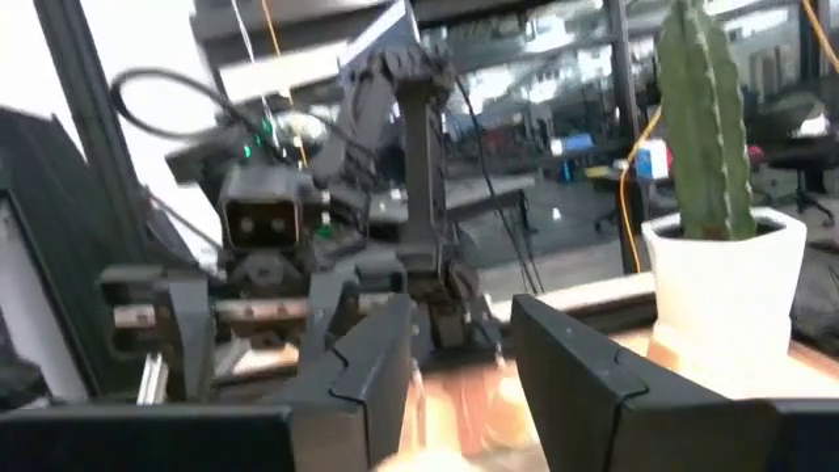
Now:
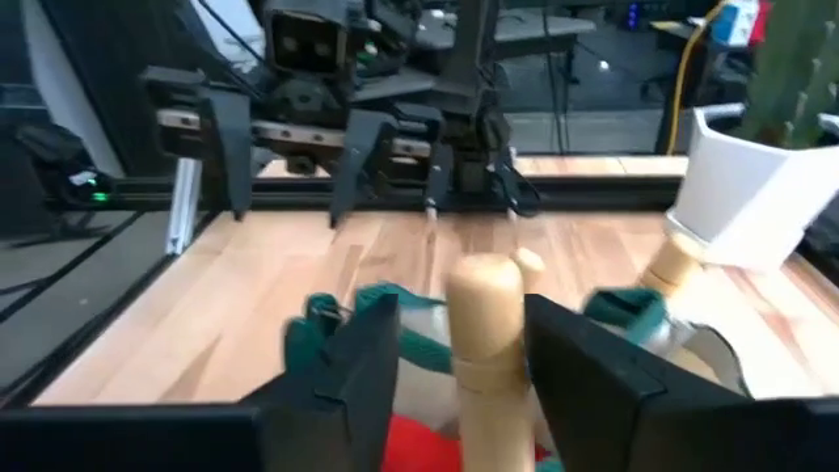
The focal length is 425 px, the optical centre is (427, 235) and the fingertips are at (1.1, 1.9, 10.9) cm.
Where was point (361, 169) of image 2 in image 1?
[327, 331]
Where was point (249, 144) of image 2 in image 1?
[209, 328]
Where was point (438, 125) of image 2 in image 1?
[401, 277]
